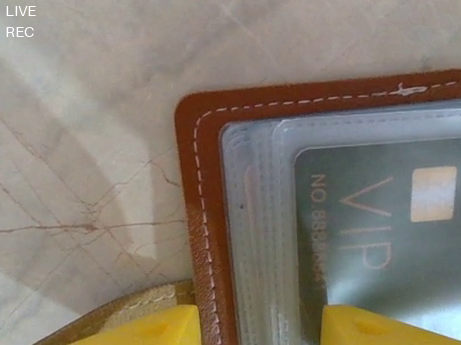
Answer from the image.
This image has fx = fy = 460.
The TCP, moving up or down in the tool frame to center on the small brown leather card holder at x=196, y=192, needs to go 3 cm up.
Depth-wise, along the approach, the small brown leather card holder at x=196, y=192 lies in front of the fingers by 1 cm.
